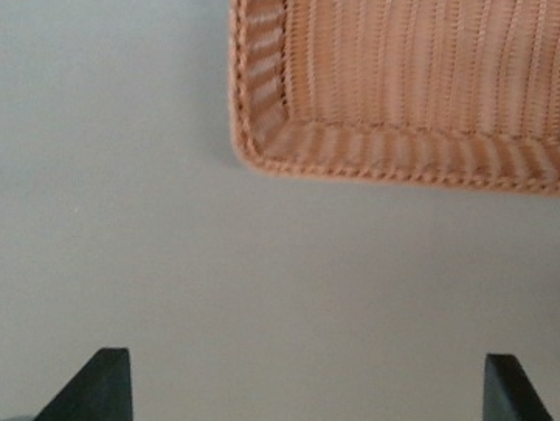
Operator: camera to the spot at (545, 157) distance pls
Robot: 0.512 metres.
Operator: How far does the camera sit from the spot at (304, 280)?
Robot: Approximately 0.614 metres.
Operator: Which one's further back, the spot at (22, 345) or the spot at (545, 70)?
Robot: Looks like the spot at (22, 345).
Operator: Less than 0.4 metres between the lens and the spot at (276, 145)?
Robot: No
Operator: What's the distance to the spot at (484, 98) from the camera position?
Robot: It's about 0.525 metres away.
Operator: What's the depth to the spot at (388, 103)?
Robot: That's 0.539 metres.
